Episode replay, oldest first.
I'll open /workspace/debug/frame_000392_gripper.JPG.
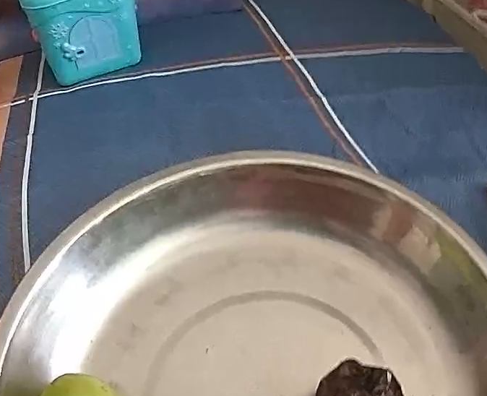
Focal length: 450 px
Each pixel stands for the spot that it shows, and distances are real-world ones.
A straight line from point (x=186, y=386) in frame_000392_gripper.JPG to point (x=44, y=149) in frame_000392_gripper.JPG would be 17.4cm long.
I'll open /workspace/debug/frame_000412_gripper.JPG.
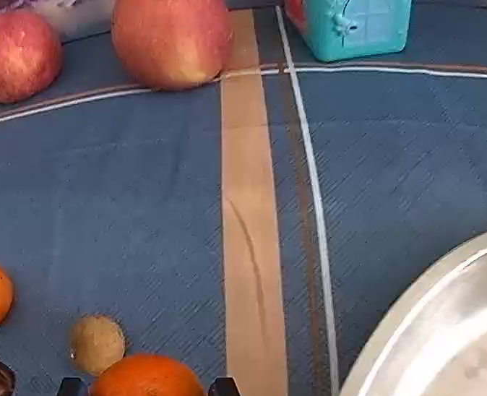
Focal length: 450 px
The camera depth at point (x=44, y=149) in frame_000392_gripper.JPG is 26.1cm.
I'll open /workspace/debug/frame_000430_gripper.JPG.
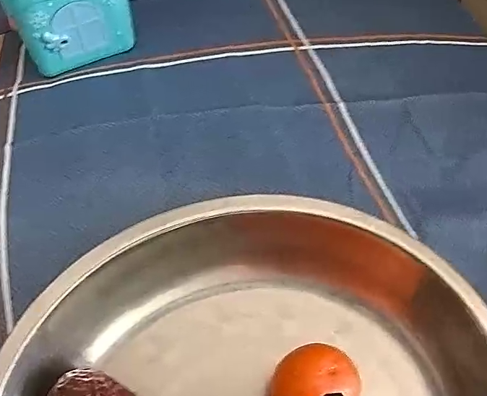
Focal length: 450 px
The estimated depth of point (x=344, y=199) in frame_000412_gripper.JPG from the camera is 21.2cm.
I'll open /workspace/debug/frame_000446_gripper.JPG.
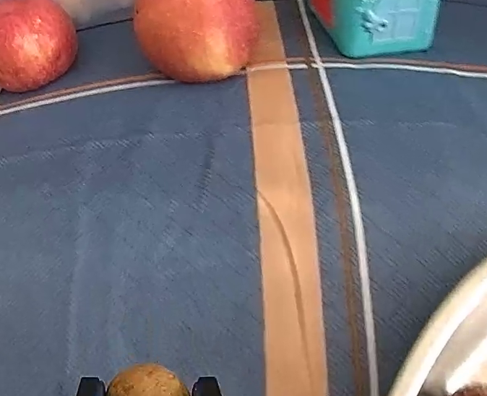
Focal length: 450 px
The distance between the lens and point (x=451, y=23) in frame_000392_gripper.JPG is 46.1cm.
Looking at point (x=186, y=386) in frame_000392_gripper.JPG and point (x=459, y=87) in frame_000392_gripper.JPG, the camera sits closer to point (x=186, y=386) in frame_000392_gripper.JPG.
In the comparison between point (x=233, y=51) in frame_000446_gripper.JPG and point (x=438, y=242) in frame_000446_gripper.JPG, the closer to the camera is point (x=438, y=242) in frame_000446_gripper.JPG.
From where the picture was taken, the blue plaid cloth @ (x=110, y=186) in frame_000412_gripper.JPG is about 23.6cm away.
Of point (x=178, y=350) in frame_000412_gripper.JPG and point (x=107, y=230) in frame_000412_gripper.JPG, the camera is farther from point (x=107, y=230) in frame_000412_gripper.JPG.
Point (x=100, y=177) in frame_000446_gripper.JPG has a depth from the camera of 23.4cm.
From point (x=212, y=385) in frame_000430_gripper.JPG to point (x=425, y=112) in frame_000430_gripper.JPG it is 21.4cm.
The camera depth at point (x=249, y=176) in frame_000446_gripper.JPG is 22.1cm.
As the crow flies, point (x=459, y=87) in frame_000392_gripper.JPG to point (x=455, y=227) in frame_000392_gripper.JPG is 19.3cm.
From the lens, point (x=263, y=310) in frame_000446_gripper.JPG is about 18.6cm away.
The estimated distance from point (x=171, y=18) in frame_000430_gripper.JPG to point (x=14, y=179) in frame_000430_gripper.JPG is 17.1cm.
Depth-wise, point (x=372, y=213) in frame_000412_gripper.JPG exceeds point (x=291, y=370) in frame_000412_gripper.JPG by 3.2cm.
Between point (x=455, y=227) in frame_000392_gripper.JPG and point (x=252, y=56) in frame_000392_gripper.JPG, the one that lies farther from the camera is point (x=252, y=56) in frame_000392_gripper.JPG.
